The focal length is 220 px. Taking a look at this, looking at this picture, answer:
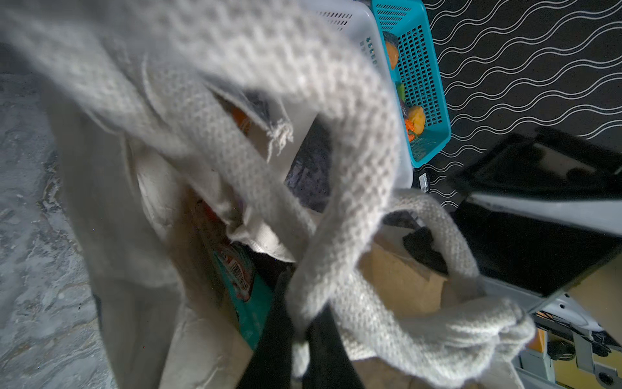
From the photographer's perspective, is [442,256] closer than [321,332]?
No

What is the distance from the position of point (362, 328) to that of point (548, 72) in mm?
668

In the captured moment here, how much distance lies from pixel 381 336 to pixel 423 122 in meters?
0.634

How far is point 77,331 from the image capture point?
22.5 centimetres

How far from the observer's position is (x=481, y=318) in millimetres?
87

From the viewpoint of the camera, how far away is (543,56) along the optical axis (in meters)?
0.448

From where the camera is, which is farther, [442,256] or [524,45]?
[524,45]

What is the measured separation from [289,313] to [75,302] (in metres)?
0.293

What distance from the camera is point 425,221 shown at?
0.110 m

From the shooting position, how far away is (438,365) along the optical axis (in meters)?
0.080

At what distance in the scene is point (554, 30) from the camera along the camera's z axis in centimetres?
42.8

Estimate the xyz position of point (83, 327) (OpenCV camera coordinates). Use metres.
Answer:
(-0.234, 0.142, 0.228)

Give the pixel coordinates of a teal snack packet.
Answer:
(247, 299)

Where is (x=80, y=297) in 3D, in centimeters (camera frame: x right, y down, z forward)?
(-23.7, 11.3, 22.8)

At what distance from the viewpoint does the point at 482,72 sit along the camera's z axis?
1.709ft

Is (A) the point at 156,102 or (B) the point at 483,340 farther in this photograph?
(B) the point at 483,340

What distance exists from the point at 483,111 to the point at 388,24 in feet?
1.035

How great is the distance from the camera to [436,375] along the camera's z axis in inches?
3.15
